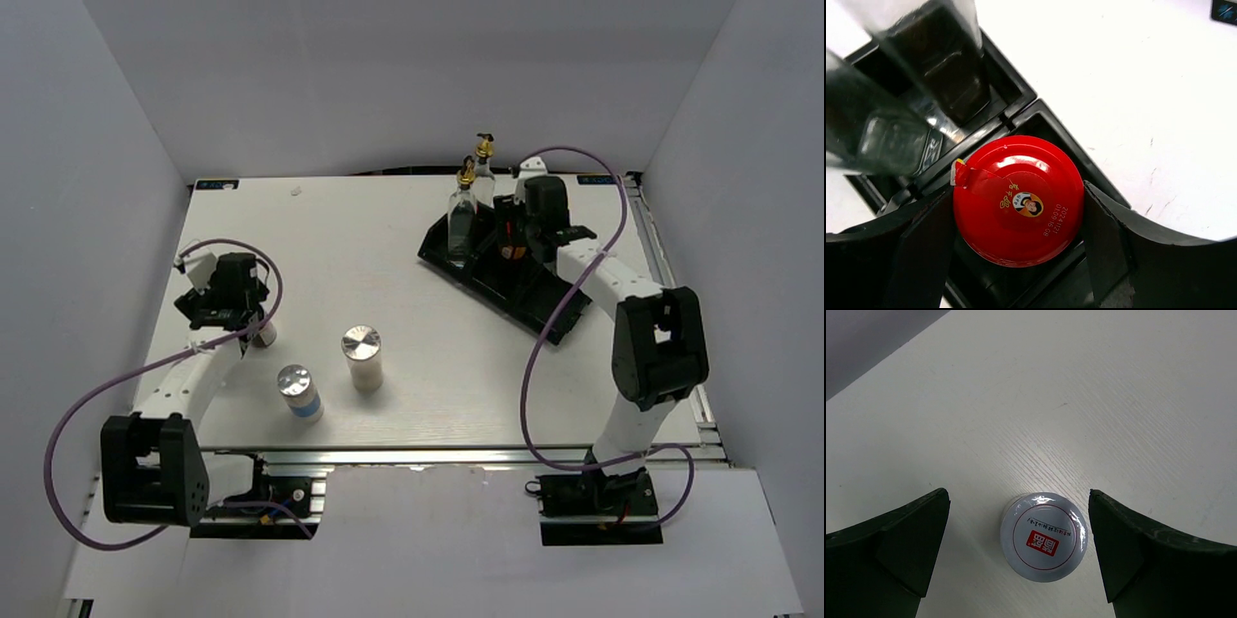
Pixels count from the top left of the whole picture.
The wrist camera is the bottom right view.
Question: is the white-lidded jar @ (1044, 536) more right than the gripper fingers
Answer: Yep

